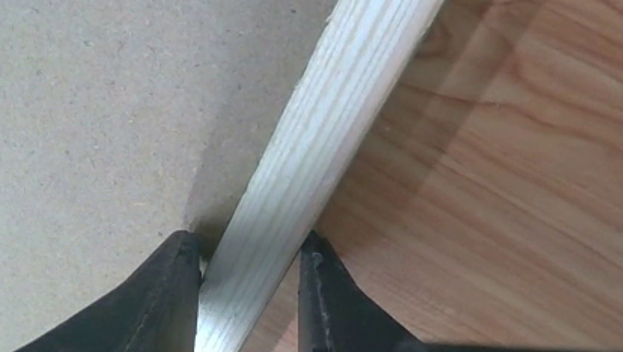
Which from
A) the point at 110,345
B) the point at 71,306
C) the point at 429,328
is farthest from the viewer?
the point at 71,306

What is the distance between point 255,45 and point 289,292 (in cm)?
6.5

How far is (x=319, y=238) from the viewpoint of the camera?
5.51 inches

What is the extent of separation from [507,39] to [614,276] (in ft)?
0.173

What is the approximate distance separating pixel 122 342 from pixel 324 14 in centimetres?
6.9

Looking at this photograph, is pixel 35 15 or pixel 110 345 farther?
pixel 35 15

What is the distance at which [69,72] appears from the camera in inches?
5.55

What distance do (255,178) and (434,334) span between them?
0.187 feet

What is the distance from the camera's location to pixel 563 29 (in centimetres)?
11.6

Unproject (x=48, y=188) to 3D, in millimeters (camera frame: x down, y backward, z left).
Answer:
(3, -158, 66)

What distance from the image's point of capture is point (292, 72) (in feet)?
0.416

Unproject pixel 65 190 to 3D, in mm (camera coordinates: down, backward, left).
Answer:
(4, -157, 61)

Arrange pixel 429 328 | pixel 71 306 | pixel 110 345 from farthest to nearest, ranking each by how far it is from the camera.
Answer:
pixel 71 306 → pixel 429 328 → pixel 110 345

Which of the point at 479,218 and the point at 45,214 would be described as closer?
the point at 479,218

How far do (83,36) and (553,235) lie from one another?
10.6 cm

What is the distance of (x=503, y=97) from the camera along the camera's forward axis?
0.124 meters

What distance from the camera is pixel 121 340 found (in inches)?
3.30

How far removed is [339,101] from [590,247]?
0.058 meters

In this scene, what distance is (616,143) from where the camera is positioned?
0.122 metres

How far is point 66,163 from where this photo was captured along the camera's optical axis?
0.153 m

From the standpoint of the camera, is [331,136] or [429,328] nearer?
[331,136]

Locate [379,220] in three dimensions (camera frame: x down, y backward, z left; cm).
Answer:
(1.0, -14.3, -1.5)

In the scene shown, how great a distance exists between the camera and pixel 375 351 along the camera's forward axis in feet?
0.269
